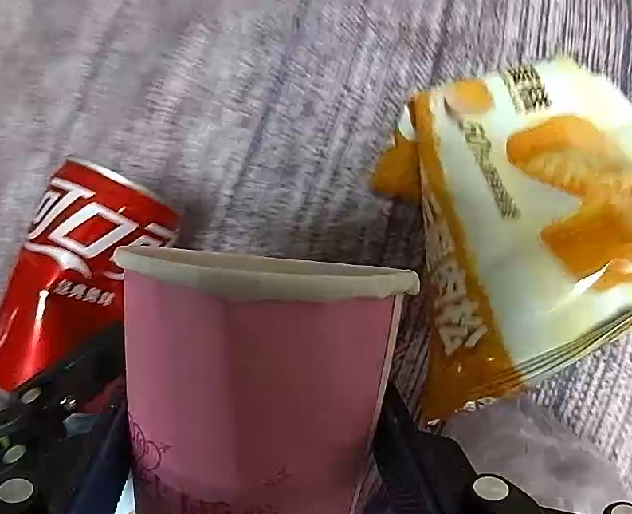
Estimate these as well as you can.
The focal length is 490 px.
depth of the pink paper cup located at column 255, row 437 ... 8 centimeters
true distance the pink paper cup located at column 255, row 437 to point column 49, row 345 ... 11 centimeters
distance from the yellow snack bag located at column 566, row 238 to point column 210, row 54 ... 22 centimeters
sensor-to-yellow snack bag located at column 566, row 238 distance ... 11 centimeters
